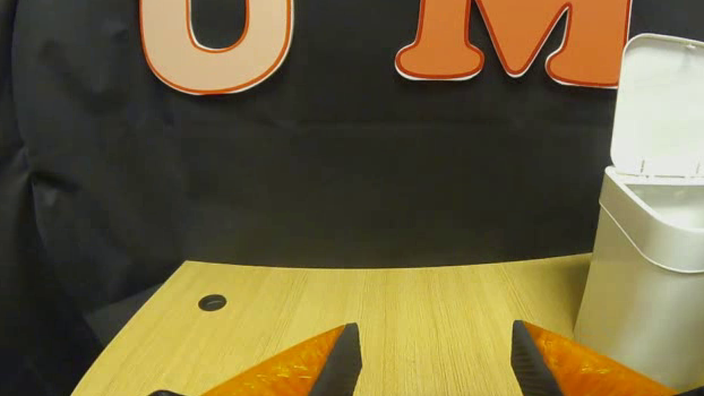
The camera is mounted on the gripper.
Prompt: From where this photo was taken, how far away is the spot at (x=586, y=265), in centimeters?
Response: About 56.1 centimeters from the camera.

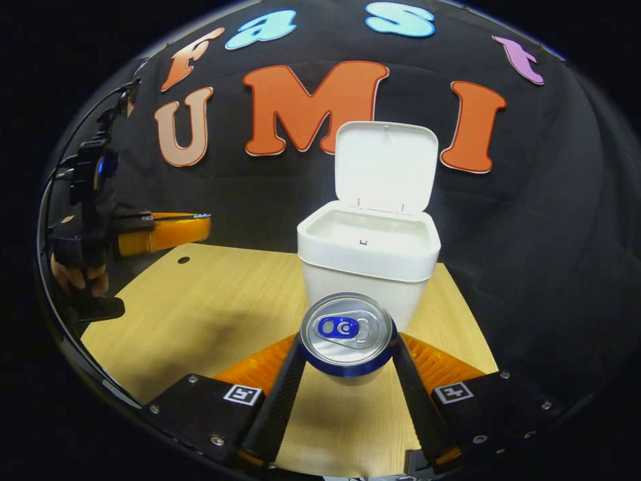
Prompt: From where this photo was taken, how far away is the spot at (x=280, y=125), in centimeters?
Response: About 46.0 centimeters from the camera.

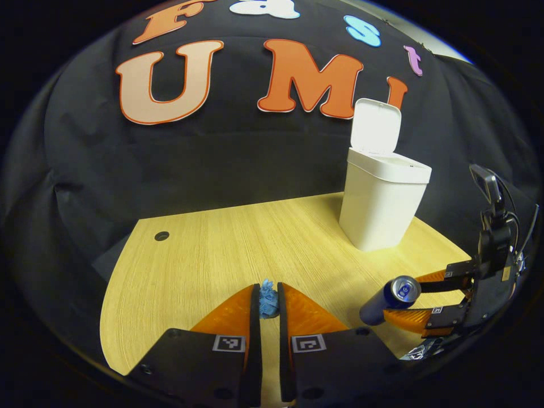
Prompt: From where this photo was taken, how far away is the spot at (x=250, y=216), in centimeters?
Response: About 63.1 centimeters from the camera.

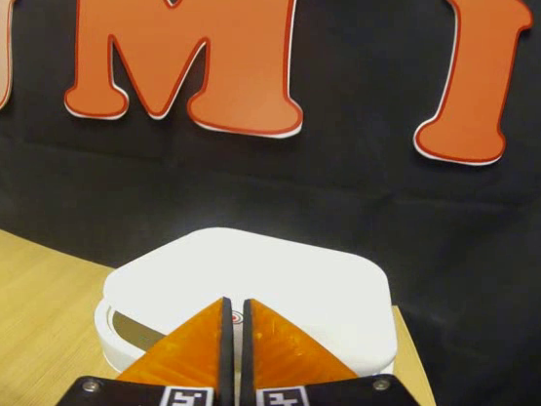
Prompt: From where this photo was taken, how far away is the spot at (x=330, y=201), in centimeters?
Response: About 43.6 centimeters from the camera.

